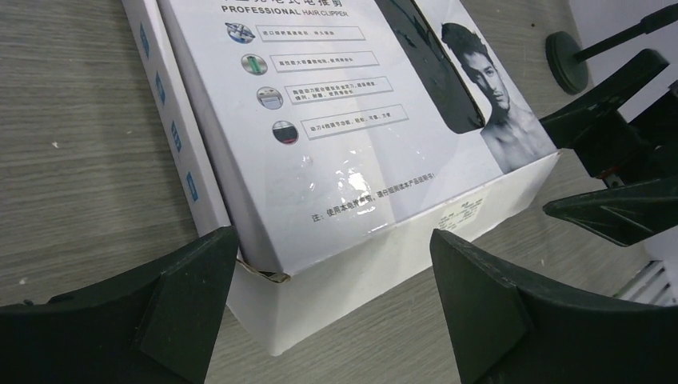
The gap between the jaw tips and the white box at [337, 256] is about 0.01 metres.
